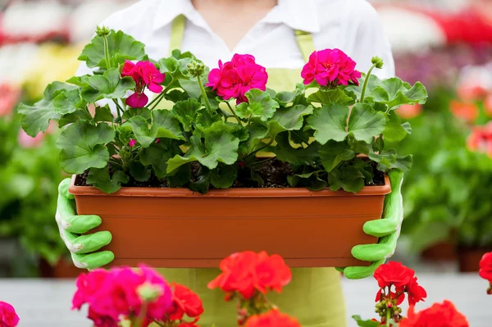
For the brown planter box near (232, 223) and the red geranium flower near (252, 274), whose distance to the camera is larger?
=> brown planter box
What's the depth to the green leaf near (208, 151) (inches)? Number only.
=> 65.3
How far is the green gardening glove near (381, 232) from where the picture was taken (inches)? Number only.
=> 68.4
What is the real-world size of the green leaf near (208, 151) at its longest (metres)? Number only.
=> 0.111
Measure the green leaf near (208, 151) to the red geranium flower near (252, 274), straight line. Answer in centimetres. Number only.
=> 33.4
